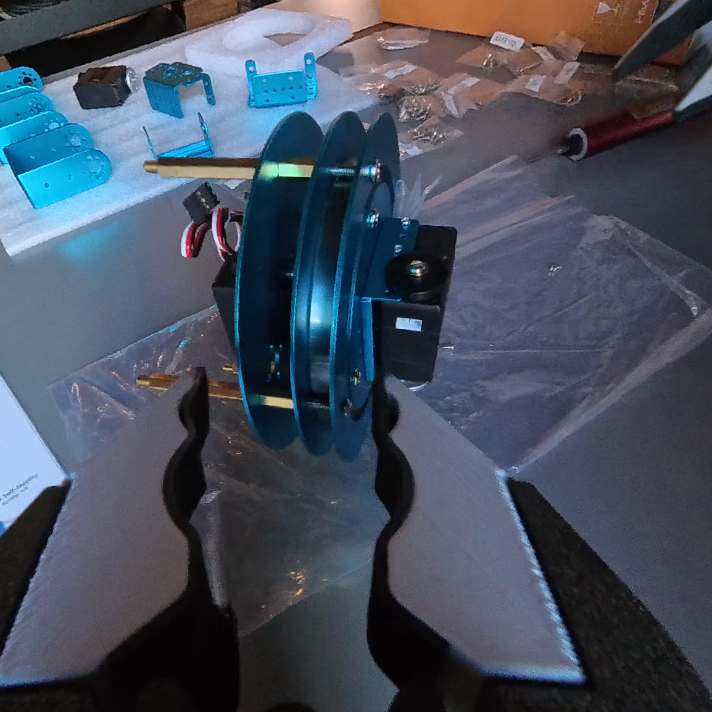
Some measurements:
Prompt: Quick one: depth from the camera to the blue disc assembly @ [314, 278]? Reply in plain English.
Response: Depth: 153 mm.

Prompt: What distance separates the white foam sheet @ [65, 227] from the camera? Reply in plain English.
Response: Around 343 mm.

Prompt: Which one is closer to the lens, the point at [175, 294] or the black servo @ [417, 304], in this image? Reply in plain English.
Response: Pretty sure it's the black servo @ [417, 304].

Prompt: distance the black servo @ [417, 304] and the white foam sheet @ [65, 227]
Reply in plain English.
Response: Close to 302 mm.

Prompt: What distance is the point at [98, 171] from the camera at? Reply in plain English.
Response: Maybe 370 mm.

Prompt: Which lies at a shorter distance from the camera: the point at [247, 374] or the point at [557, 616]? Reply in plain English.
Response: The point at [557, 616] is the nearer one.

